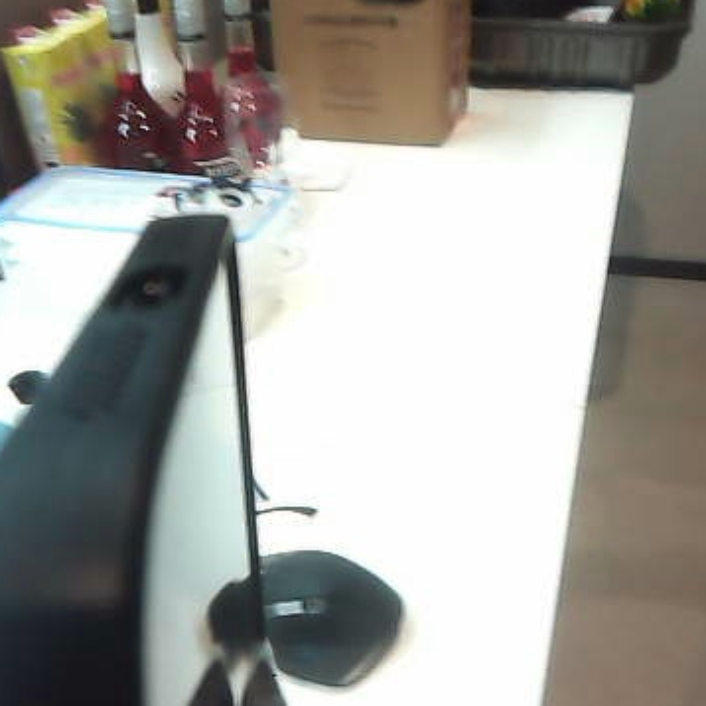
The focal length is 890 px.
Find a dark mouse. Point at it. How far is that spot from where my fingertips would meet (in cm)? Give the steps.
Where the fingertips would meet: pixel (201, 698), depth: about 9.5 cm
Dark mouse: pixel (332, 614), depth: about 53.8 cm
Ahead = object depth - fingertip depth = 53.8 - 9.5 = 44.3 cm
Right of the fingertips: about 3.5 cm
Down from the fingertips: about 12.7 cm
Straight-line distance = sqrt(ahead^2 + right^2 + down^2) = sqrt(44.3^2 + 3.5^2 + 12.7^2) = 46.2 cm
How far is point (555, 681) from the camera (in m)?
1.375
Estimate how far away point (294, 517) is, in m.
0.663
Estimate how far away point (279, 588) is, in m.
0.552
